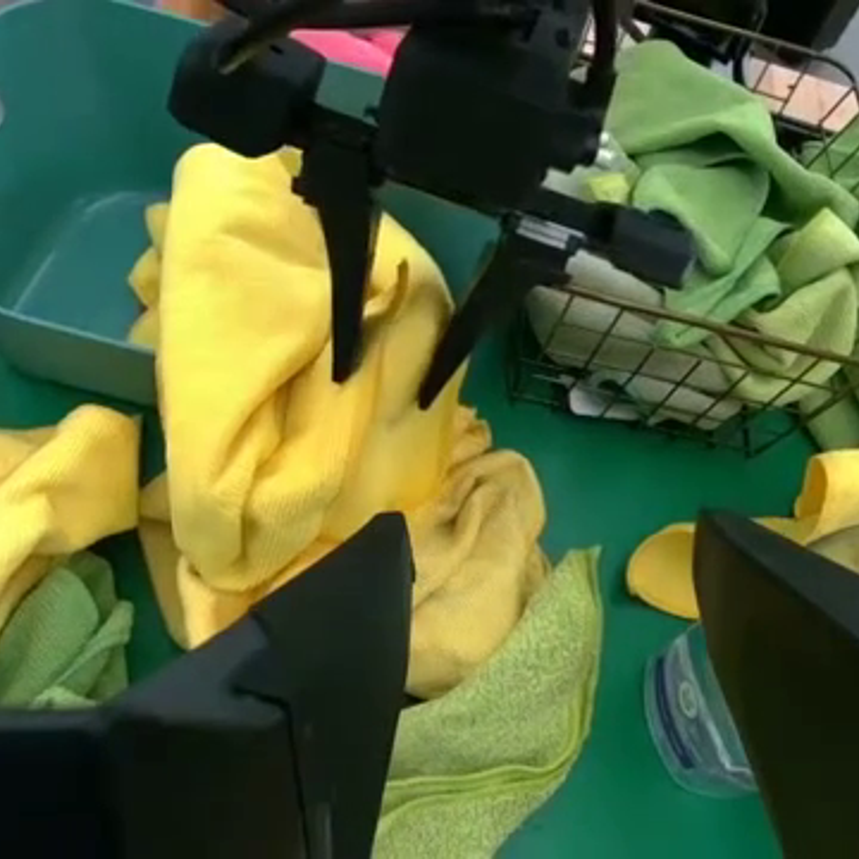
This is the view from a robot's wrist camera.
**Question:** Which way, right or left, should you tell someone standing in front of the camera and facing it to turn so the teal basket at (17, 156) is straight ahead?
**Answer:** right

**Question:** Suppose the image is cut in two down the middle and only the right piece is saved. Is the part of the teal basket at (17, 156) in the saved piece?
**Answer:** no

